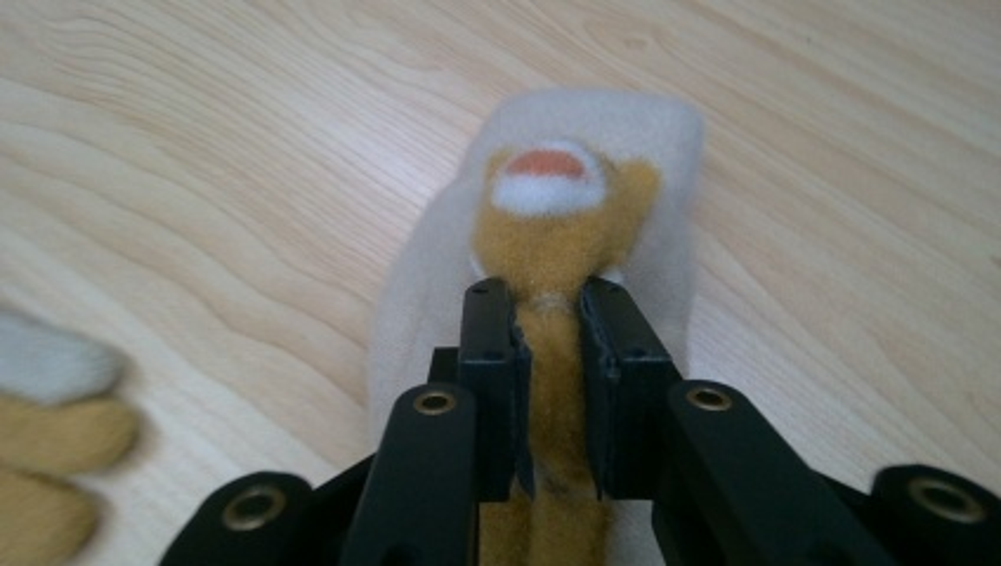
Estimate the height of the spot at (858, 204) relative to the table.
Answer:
Around 0.0 centimeters
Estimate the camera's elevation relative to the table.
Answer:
Around 16.6 centimeters
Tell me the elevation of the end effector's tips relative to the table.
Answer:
Around 5.9 centimeters
